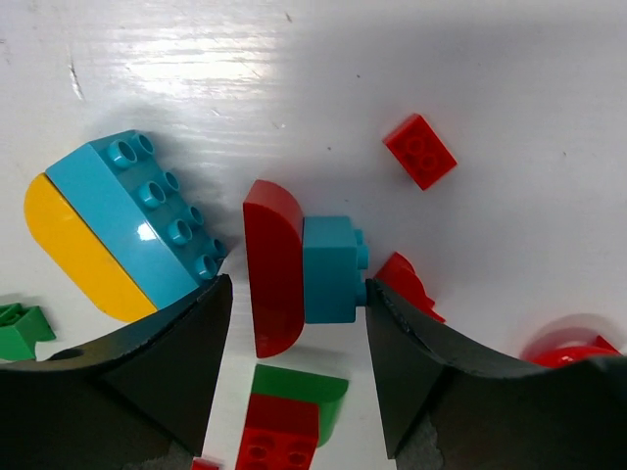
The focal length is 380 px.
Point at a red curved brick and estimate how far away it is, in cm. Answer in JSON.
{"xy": [272, 214], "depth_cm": 12.9}
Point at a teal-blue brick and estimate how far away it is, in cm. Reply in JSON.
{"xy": [112, 180], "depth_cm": 12.0}
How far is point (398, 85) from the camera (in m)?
0.140
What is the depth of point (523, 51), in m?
0.136
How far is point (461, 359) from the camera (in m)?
0.071
